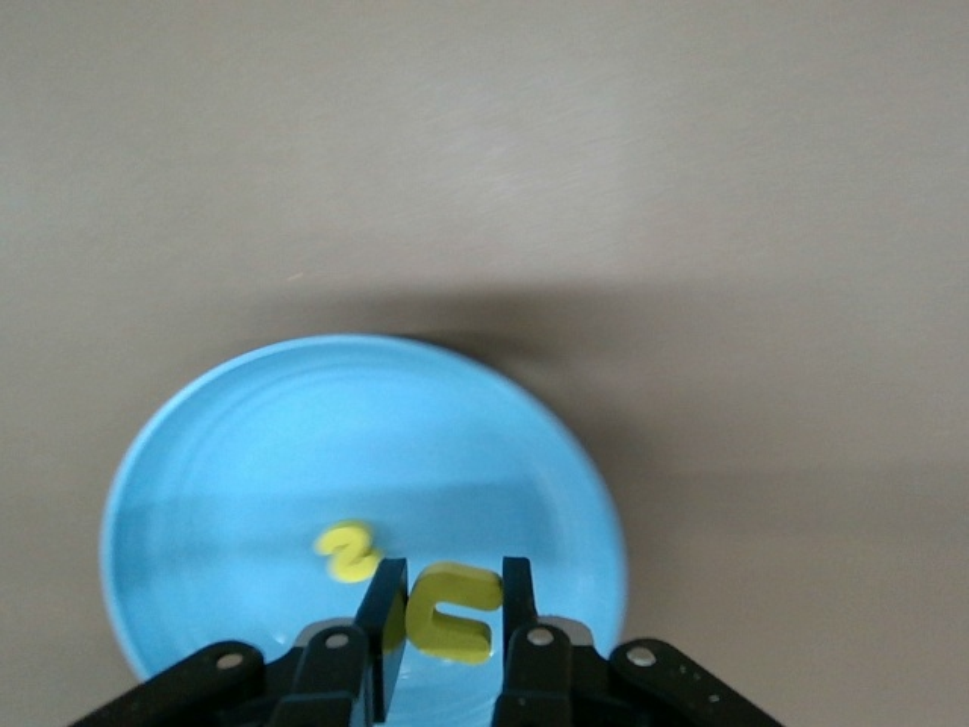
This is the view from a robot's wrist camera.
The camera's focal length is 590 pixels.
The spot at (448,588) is 92 millimeters above the table.
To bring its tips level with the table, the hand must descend 75 millimeters.
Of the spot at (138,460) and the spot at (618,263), the spot at (618,263) is lower.
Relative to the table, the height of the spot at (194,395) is 21 millimeters.
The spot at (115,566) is 24 millimeters above the table.
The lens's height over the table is 221 millimeters.
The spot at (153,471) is 18 millimeters above the table.
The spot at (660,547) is 0 millimeters above the table.
